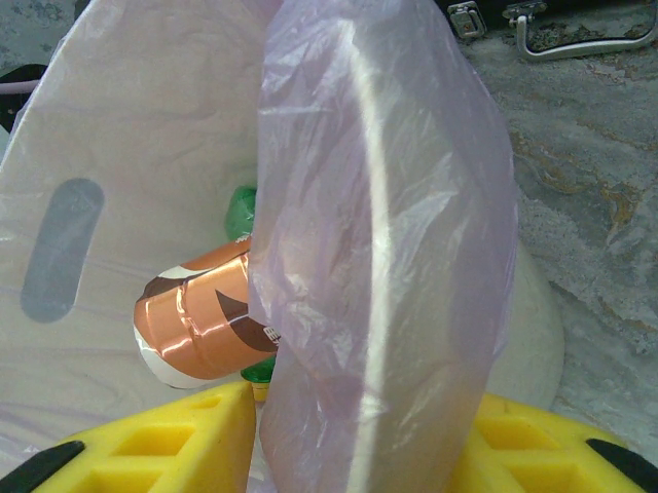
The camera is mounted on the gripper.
Distance from pixel (x=616, y=315) to pixel (x=643, y=444), in m?
Answer:
0.082 m
Estimate the distance between the camera and pixel (x=463, y=300). Report lengths in m.
Answer:
Looks like 0.057 m.
If you stretched a string from pixel (x=578, y=190) straight to pixel (x=602, y=271), how long would it be, in m?
Answer:
It comes to 0.066 m.
What's the z-distance of pixel (x=643, y=444) from the camera, in m?
Answer:
Pixel (x=643, y=444) sits about 0.257 m away.
Find the distance between pixel (x=616, y=315) and the camera. Report lengths in m.
Answer:
That's 0.280 m.
Say the depth of pixel (x=602, y=271). Report lengths in m.
Answer:
Its depth is about 0.290 m.
Could you check which is nearer to the camera, pixel (x=578, y=190) or pixel (x=85, y=297)?
Answer:
pixel (x=85, y=297)
